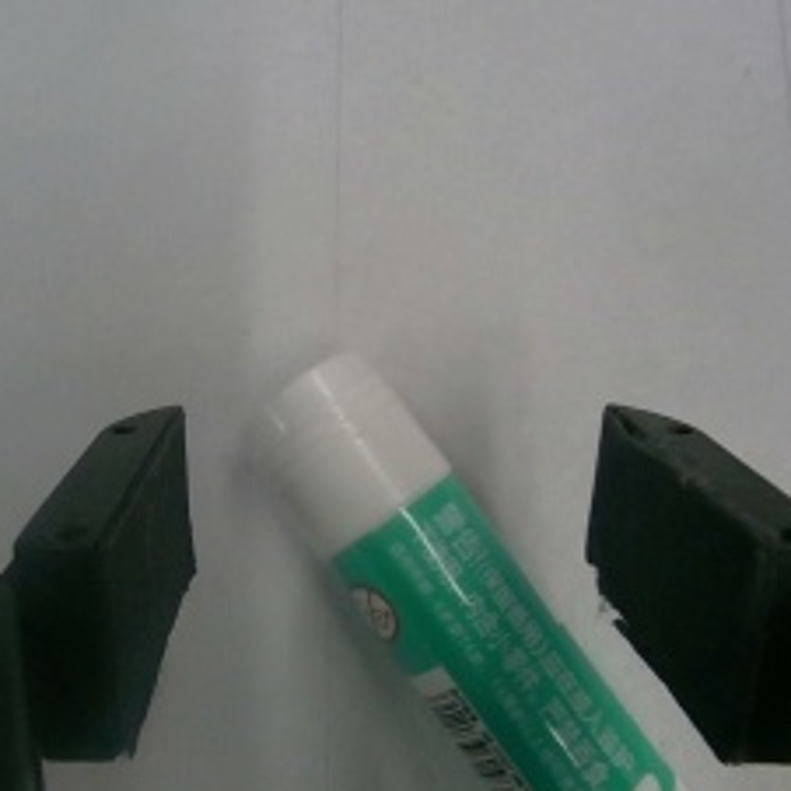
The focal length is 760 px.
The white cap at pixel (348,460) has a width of 1 inch.
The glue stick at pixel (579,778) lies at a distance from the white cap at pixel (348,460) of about 2 inches.
